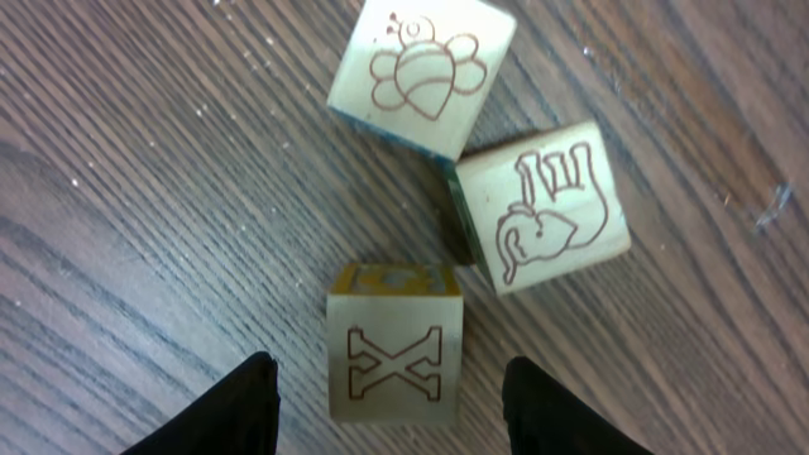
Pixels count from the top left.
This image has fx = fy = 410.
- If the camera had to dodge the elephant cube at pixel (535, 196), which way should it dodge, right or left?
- Left
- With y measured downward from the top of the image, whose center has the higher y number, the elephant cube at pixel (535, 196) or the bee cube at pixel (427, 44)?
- The elephant cube
